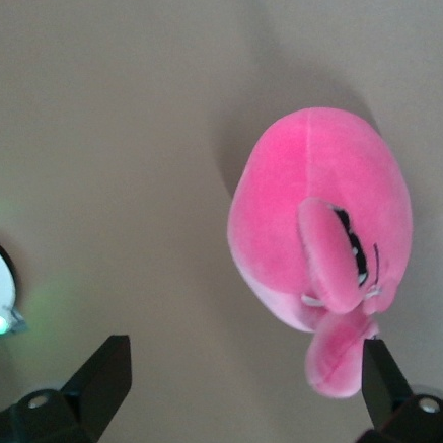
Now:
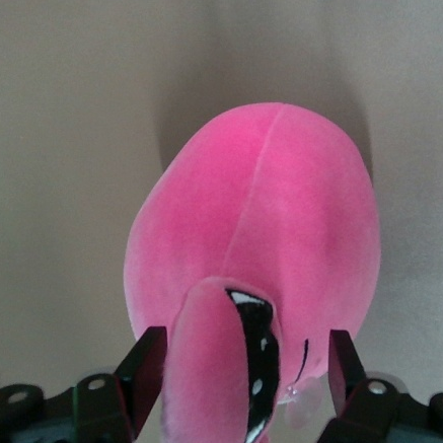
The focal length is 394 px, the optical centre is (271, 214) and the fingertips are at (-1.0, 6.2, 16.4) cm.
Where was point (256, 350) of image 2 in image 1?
[348, 231]
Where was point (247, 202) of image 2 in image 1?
[309, 165]
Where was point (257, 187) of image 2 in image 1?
[313, 155]
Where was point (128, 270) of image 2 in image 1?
[238, 242]
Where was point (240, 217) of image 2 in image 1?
[308, 175]
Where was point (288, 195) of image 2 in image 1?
[334, 154]
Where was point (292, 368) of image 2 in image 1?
[371, 265]
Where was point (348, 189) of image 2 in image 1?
[370, 145]
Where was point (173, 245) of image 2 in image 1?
[271, 206]
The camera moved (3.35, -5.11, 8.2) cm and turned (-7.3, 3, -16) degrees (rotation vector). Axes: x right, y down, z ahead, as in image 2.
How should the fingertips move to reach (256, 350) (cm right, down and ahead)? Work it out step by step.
In image 1: (348, 231)
Lens distortion: small
Corrected for the turn = (348, 231) rotated by (7.3, -3, 16) degrees = (326, 199)
Disparity in y = 199 - 350 = -151 px
Pixels from centre = 199 - 214 = -15 px
Depth = (focal length · move down - pixels from centre · move ahead) / disparity = (394 · (-5.11) - (-15) · 8.2) / (-151) = (-2013.34 - (-123)) / (-151) = -1890.34 / (-151) = 12.5 cm
Right of the camera = (x - centre x) · depth / focal length = (256 - 271) · 12.5 / 394 = -0.5 cm
Down from the camera = (y - centre y) · depth / focal length = (350 - 214) · 12.5 / 394 = 4.3 cm
From the fingertips = (right, down, depth) - fingertips = (-0.5, 4.3, 12.5) - (-1.0, 6.2, 16.4) = (0.5, -1.9, -3.9) cm
Between the fingers? no
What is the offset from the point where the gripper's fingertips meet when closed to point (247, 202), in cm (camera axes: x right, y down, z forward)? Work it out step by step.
In image 1: (309, 165)
Lens distortion: small
Corrected for the turn = (309, 165) rotated by (7.3, -3, 16) degrees = (308, 124)
Disparity in y = 124 - 202 = -78 px
Pixels from centre = 124 - 214 = -90 px
Depth = (focal length · move down - pixels from centre · move ahead) / disparity = (394 · (-5.11) - (-90) · 8.2) / (-78) = (-2013.34 - (-738)) / (-78) = -1275.34 / (-78) = 16.4 cm
Right of the camera = (x - centre x) · depth / focal length = (247 - 271) · 16.4 / 394 = -1.0 cm
Down from the camera = (y - centre y) · depth / focal length = (202 - 214) · 16.4 / 394 = -0.5 cm
From the fingertips = (right, down, depth) - fingertips = (-1.0, -0.5, 16.4) - (-1.0, 6.2, 16.4) = (0.0, -6.7, 0.0) cm
Between the fingers? no
